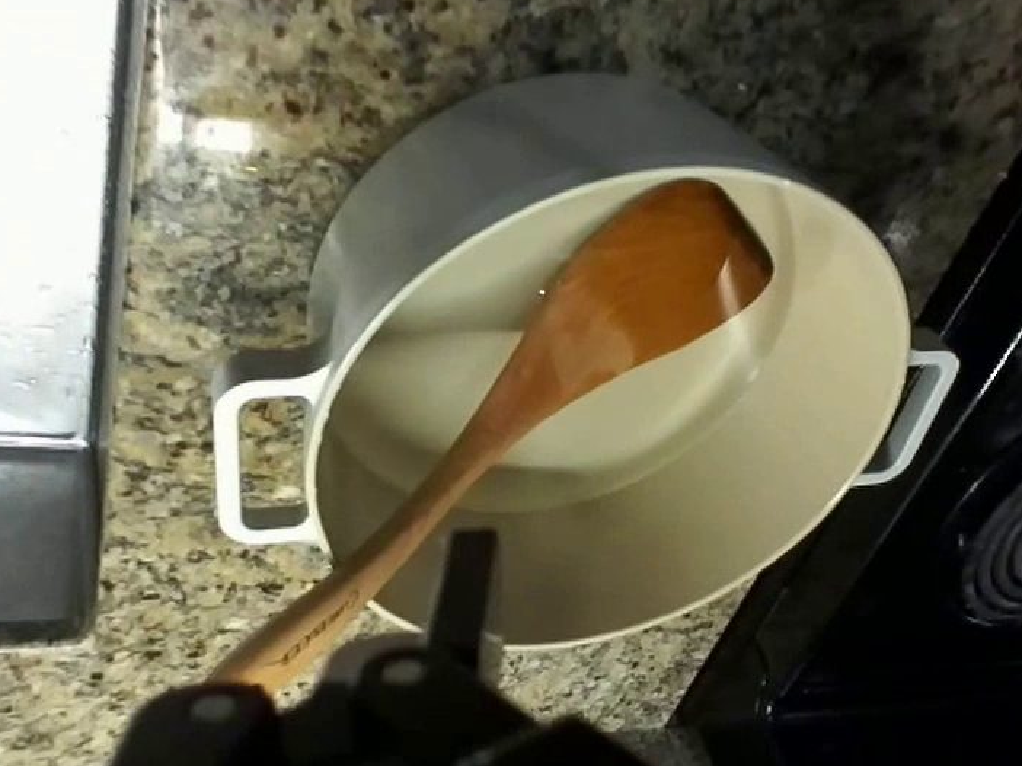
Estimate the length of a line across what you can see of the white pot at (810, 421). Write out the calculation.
Physical span ≈ 24.5 cm
Edge pixels: (333, 222), (784, 553)
Span in the image = √((784 - 333)² + (553 - 222)²) = 559 px
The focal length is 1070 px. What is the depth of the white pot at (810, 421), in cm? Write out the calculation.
Distance from the camera = focal length × physical span / span in the image = 1070 × 24.5 / 559 = 46.9 cm
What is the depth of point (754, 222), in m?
0.474
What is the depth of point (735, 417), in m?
0.525
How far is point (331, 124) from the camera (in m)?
0.402
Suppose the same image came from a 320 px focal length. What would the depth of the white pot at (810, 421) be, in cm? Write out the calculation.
Distance from the camera = focal length × physical span / span in the image = 320 × 24.5 / 559 = 14.0 cm
